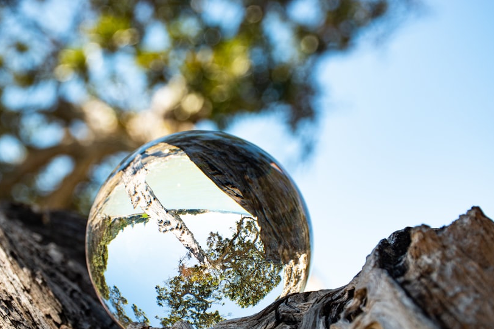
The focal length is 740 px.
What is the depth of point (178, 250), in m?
0.256
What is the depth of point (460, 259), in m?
0.204
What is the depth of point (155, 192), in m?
0.263
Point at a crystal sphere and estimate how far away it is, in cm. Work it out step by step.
Position in the image: (196, 233)
Endpoints: (88, 253), (305, 211)
Size in the image = sqrt((305 - 88)**2 + (253 - 211)**2) = 221 px
Real size ~ 7.9 cm
Depth = focal length * real size / size in the image = 740 * 7.9 / 221 = 26.5 cm
